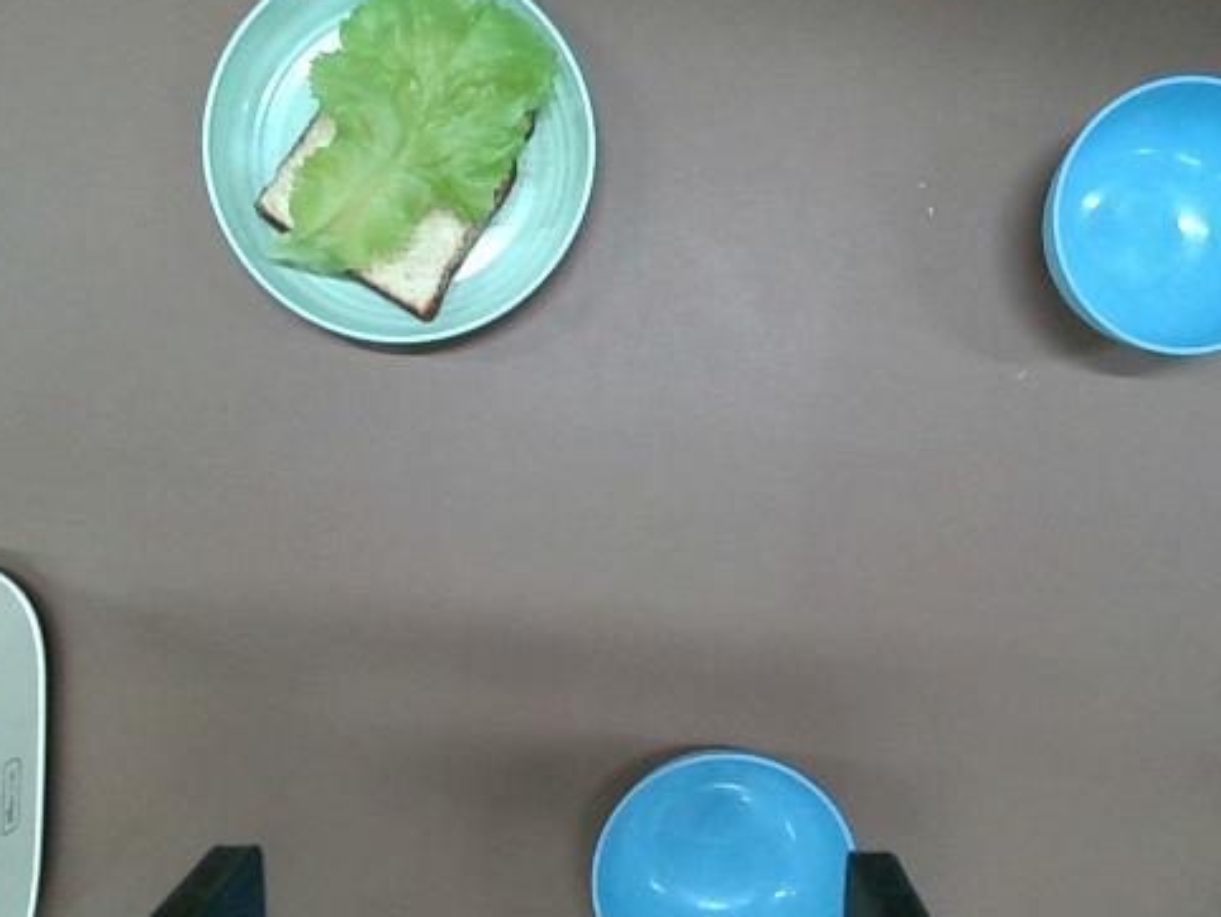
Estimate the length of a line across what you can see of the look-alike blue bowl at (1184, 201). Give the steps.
Real size ≈ 13.2 cm
Edges: (1184, 77), (1184, 353)
Apparent size = 353 - 77 = 276 px
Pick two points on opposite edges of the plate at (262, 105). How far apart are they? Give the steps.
Real size ≈ 19.6 cm
Edges: (203, 145), (594, 145)
Apparent size = 594 - 203 = 391 px
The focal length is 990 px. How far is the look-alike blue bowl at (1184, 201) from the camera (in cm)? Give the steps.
Distance from the camera = focal length * real size / apparent size = 990 * 13.2 / 276 = 47.3 cm
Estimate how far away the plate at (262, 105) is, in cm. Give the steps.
Distance from the camera = focal length * real size / apparent size = 990 * 19.6 / 391 = 49.6 cm
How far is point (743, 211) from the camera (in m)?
0.52
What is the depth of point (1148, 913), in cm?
55.0
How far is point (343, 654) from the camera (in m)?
0.53
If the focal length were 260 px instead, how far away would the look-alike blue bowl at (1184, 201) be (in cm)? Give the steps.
Distance from the camera = focal length * real size / apparent size = 260 * 13.2 / 276 = 12.4 cm
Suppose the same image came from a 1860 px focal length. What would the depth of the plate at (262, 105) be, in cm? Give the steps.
Distance from the camera = focal length * real size / apparent size = 1860 * 19.6 / 391 = 93.2 cm
